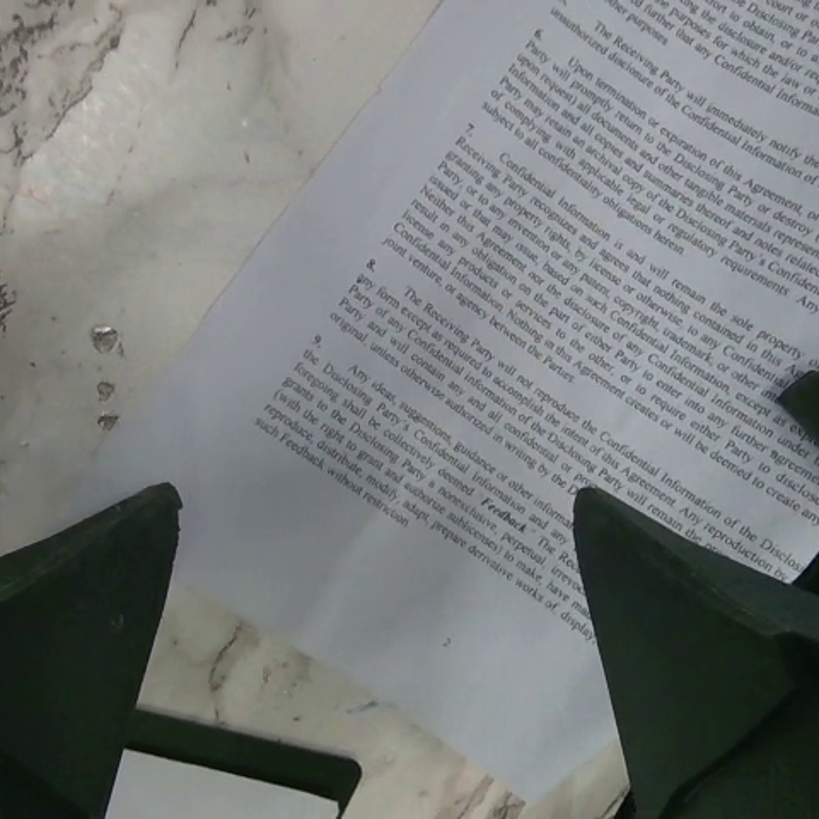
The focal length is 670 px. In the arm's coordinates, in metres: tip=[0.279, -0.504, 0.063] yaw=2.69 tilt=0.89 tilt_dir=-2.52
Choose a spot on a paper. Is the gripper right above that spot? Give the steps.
Paper: at (557, 273)
Spot straight below the gripper: (307, 471)
Offset right in the picture ≈ 0.066 m
Offset up in the picture ≈ 0.054 m
Picture right, in the arm's axes = (cos(yaw), sin(yaw)) = (cos(2.69), sin(2.69)) = (-0.900, 0.436)
Picture up, in the arm's axes = (-sin(yaw), cos(yaw)) = (-0.436, -0.900)
Move = offset right × picture right + offset up × picture up = 0.066 × (-0.900, 0.436) + 0.054 × (-0.436, -0.900) = (-0.083, -0.020) m
Goal = tip + move = (0.279, -0.504) + (-0.083, -0.020) = (0.196, -0.524) m
Distance to move = √((-0.083)² + (-0.020)²) = 0.085 m
Lined up (within 0.02 m)? 0.085 ≥ 0.02, so no
